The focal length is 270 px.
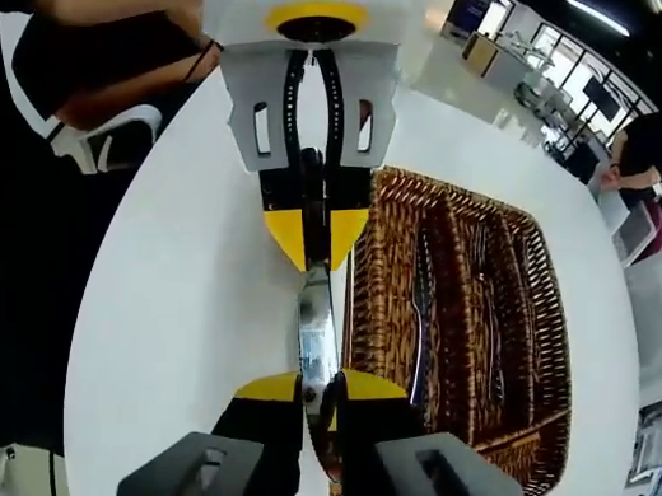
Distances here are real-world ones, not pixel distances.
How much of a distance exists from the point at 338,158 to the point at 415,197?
0.180m

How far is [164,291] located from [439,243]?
0.262 metres

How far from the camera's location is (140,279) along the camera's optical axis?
0.637ft

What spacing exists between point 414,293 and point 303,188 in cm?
15.8

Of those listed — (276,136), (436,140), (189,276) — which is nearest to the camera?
(276,136)

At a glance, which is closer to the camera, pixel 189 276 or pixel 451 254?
pixel 189 276

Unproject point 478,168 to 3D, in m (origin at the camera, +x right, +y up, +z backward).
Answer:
(0.251, 0.135, -0.397)

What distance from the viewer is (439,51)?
337.3cm

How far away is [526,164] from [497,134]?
0.099 metres

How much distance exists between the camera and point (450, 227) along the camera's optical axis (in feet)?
0.801

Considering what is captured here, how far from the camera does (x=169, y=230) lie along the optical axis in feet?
0.732

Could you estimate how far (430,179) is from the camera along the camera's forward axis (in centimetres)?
25.9

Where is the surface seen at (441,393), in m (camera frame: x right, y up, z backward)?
(0.097, -0.126, -0.196)

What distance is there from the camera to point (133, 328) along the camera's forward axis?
172 mm

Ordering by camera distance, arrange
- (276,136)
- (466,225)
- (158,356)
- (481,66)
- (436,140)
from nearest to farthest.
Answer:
(276,136)
(158,356)
(466,225)
(436,140)
(481,66)

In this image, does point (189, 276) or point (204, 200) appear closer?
point (189, 276)

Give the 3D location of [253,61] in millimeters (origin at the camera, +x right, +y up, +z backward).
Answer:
(-33, 83, -95)

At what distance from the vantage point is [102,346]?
6.11 inches

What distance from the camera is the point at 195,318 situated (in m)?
0.193

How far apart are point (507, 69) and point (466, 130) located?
461.8 centimetres

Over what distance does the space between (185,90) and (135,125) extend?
0.135 metres

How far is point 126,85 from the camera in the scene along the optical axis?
1.304ft

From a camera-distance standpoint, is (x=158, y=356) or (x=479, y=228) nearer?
(x=158, y=356)
